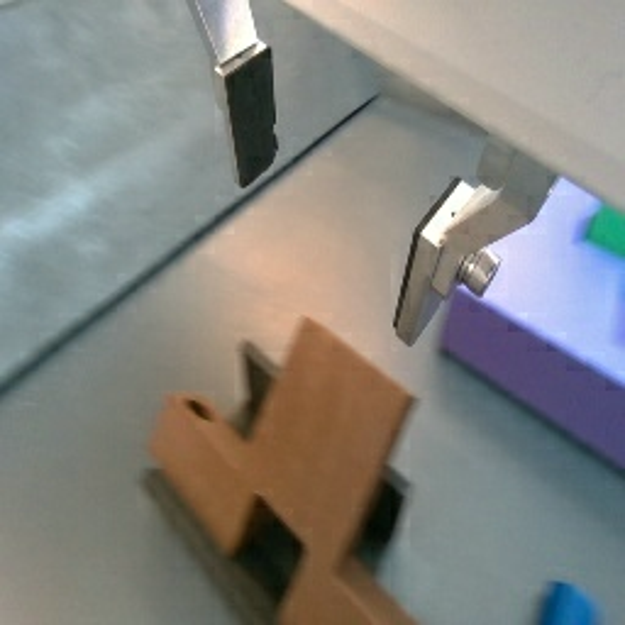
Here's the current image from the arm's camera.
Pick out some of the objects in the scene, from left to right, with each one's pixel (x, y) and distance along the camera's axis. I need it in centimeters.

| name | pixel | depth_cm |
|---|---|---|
| black plastic part | [250, 96] | 14.4 |
| brown wooden block | [321, 440] | 18.1 |
| purple box | [548, 330] | 24.4 |
| green block | [606, 230] | 28.3 |

